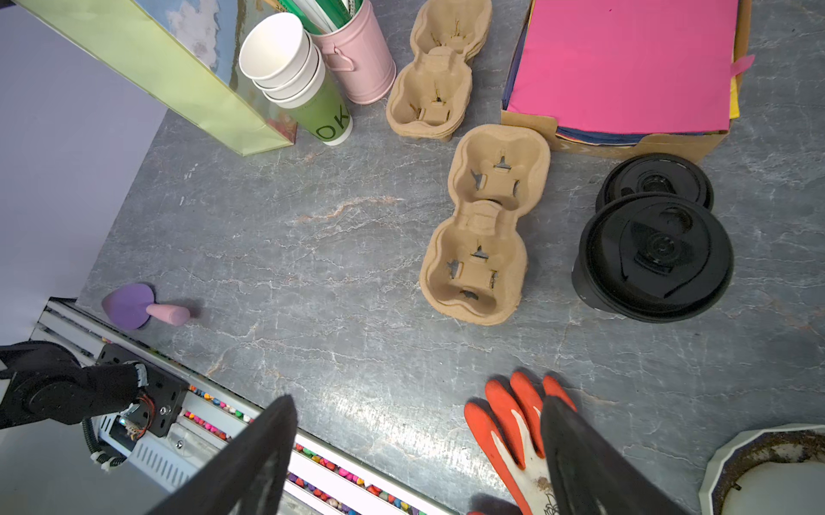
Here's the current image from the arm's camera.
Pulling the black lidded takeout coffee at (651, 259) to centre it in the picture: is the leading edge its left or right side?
left
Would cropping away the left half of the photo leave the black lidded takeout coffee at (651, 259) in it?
yes
